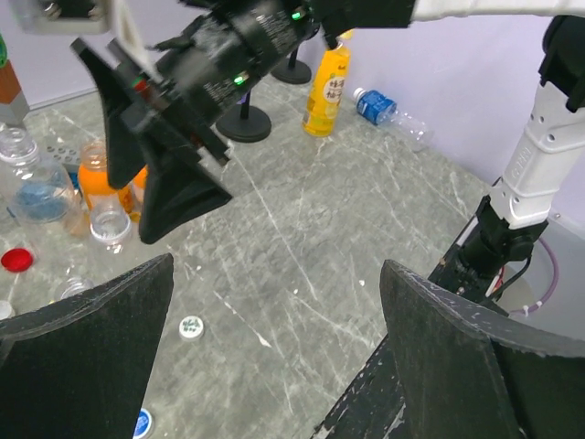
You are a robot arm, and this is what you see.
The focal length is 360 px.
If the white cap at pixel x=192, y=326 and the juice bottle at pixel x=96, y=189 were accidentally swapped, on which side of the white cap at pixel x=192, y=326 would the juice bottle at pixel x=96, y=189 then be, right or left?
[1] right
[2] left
1
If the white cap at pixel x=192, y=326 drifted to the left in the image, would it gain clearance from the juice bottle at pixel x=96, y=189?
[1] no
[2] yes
1
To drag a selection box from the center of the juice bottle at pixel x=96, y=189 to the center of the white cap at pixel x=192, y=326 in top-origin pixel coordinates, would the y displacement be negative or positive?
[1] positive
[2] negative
1
